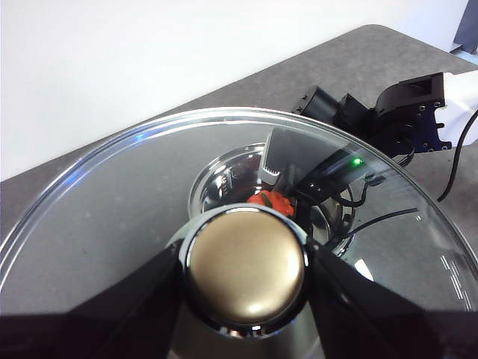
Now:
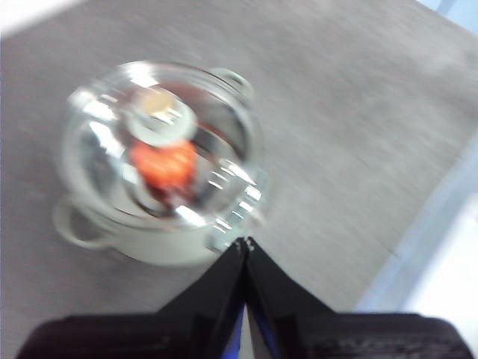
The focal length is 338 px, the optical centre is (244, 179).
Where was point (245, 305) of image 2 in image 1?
on the gripper
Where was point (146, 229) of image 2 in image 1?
hidden
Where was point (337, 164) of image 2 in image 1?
hidden
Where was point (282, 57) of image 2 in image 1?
hidden
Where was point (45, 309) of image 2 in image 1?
hidden
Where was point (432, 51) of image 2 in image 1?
out of view
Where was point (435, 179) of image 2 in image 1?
out of view
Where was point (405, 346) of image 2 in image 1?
on the gripper
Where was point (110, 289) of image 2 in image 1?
hidden
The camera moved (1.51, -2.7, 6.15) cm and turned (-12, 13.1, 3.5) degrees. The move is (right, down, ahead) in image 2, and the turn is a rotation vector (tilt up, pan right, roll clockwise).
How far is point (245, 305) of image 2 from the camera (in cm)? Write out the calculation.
Same point in image 1: it moves with the camera, so can't triangulate
Depth ≈ 12.2 cm
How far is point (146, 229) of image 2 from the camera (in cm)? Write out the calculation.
Same point in image 1: hidden, so can't triangulate
Depth ≈ 37.8 cm
